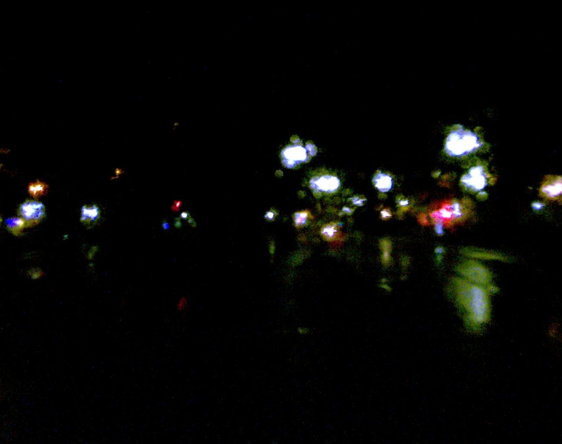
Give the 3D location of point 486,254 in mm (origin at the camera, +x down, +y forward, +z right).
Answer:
(1488, 19158, 9330)

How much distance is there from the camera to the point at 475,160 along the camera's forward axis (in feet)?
195

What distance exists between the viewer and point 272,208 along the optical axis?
75.8m

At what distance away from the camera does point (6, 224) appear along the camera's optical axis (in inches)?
1321

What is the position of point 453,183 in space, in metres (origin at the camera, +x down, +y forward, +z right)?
(-5.69, 62.40, 25.41)

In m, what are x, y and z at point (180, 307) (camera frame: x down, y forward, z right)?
(1.78, 8.62, -2.12)

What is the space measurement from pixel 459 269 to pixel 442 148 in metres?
62.6

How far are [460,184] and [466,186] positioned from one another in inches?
38.7

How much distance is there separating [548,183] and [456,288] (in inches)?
325

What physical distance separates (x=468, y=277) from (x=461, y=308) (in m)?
4.44

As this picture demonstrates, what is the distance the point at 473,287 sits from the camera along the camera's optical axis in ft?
33.0

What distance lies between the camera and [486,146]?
64.2 metres

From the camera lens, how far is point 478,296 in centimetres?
881

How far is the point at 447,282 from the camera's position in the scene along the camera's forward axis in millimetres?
10939

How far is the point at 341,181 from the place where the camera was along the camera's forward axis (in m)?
16.2

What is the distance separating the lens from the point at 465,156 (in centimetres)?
5837
